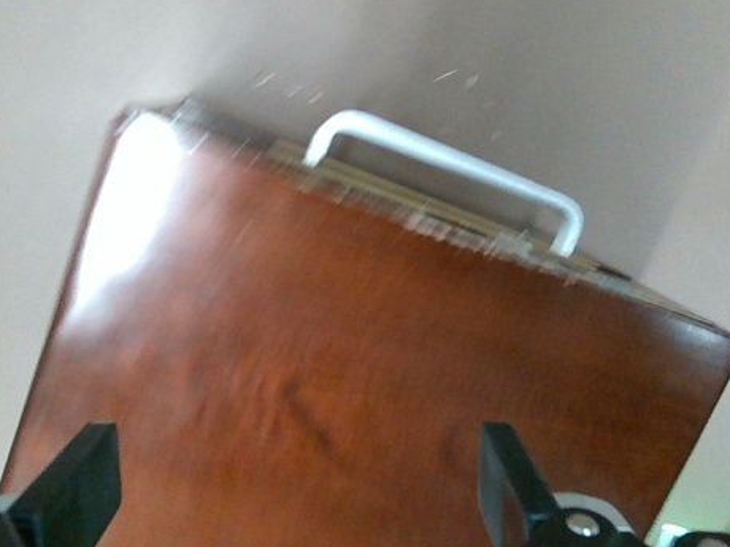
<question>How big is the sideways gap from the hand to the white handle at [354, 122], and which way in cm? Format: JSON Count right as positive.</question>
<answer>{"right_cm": 2.0}</answer>
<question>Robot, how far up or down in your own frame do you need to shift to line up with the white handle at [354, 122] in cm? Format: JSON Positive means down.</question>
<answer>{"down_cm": -9.8}</answer>
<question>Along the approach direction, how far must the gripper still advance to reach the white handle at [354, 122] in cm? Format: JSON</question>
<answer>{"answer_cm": 18.0}</answer>
